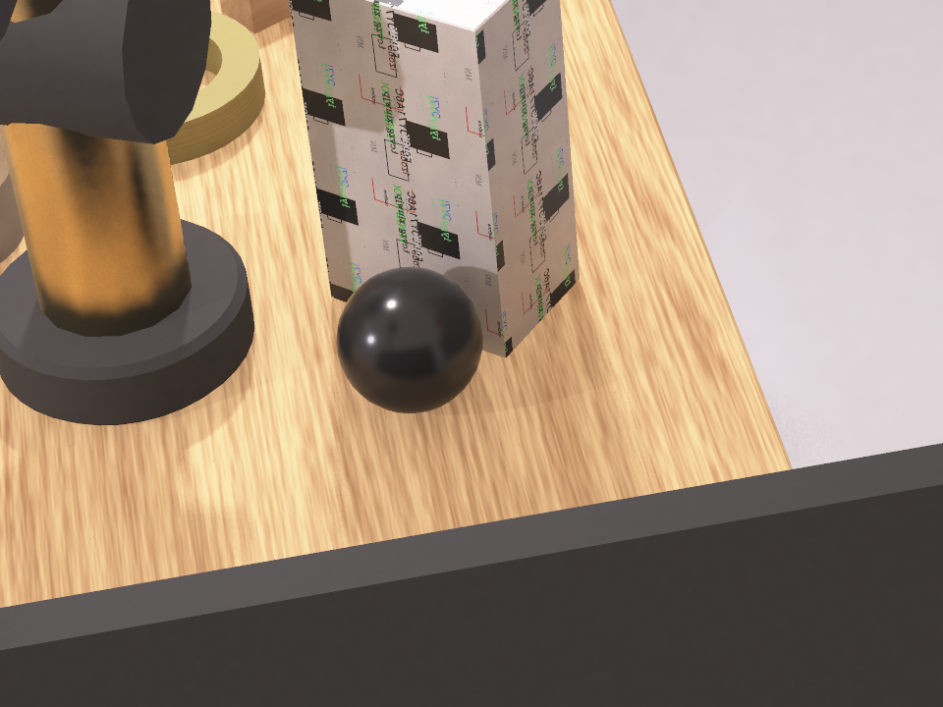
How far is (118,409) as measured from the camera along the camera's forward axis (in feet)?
4.257

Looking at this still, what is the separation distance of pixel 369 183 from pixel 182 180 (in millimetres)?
183

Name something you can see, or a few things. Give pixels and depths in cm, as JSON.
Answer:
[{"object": "ball", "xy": [409, 340], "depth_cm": 125.3}]

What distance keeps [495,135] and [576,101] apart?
0.237 metres

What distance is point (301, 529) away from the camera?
124.4cm

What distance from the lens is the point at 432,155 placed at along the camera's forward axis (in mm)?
1267

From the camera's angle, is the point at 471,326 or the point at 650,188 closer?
the point at 471,326

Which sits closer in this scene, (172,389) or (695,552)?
(695,552)

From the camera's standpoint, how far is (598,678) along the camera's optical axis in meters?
0.983

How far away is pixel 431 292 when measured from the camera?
1263mm

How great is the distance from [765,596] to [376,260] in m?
0.409

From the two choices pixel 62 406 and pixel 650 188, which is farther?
pixel 650 188

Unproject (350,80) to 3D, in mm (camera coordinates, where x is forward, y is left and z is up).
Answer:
(1268, 54, 123)

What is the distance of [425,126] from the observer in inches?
49.52

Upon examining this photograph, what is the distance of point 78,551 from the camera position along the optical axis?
1.245m

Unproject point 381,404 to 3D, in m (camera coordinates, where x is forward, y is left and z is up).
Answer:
(1.276, 0.041, -0.023)

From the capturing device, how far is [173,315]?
131.1 centimetres

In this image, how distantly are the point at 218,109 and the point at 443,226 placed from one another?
0.216 metres
